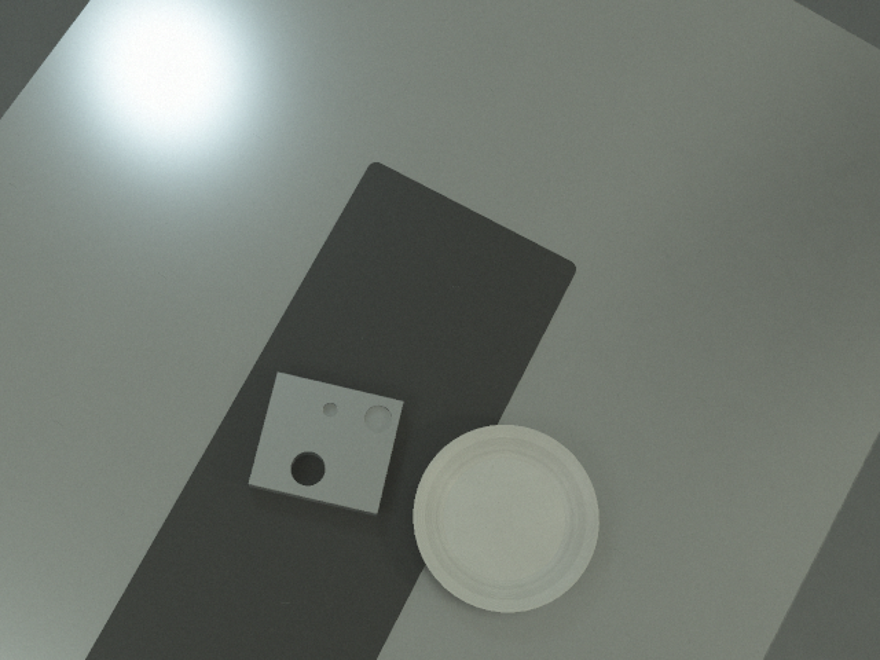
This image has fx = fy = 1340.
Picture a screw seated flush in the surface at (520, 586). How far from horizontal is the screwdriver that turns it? 61 degrees.
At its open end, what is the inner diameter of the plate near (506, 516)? 16cm.
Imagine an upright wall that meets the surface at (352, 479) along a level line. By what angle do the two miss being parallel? 90 degrees.
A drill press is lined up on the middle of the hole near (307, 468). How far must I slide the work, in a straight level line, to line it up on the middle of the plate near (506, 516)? 17cm.
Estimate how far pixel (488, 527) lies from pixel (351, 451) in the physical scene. 13cm.
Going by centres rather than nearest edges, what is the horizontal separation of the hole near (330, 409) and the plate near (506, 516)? 18cm.
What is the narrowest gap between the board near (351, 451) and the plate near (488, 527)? 3cm.
